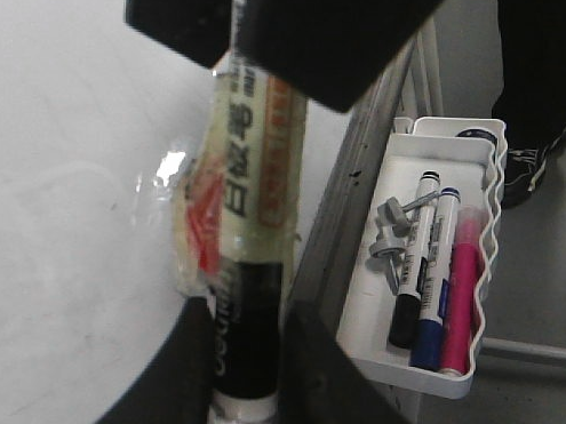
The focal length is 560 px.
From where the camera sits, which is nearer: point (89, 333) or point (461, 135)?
point (89, 333)

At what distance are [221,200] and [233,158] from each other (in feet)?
0.05

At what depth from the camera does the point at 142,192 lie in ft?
0.63

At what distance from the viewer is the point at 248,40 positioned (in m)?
0.07

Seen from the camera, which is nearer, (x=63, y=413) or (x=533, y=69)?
(x=63, y=413)

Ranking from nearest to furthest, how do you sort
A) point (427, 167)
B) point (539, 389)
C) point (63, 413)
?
point (63, 413), point (427, 167), point (539, 389)

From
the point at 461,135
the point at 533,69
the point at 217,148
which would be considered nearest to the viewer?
the point at 217,148

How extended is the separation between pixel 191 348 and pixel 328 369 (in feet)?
0.07

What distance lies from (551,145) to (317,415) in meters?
1.51

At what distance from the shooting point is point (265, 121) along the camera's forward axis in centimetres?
9.9

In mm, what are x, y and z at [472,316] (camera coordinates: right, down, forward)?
(120, 66, 372)

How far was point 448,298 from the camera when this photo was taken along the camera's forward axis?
1.252 ft

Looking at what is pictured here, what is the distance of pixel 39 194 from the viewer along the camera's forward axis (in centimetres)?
17.3

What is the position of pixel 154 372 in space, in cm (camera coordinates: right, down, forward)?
(-1.9, 2.4, 8.5)

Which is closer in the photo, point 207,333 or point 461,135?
point 207,333

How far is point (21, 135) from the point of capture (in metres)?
0.18

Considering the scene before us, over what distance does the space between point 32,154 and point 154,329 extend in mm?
68

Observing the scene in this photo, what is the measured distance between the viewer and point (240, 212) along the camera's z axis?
0.10 m

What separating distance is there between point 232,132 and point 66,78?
11.8cm

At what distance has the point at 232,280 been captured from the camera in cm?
10.7

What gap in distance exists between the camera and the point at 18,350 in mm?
154

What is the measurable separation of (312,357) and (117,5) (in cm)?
18.1

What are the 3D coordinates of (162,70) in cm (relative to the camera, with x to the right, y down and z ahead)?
(-4.8, -5.6, 21.9)
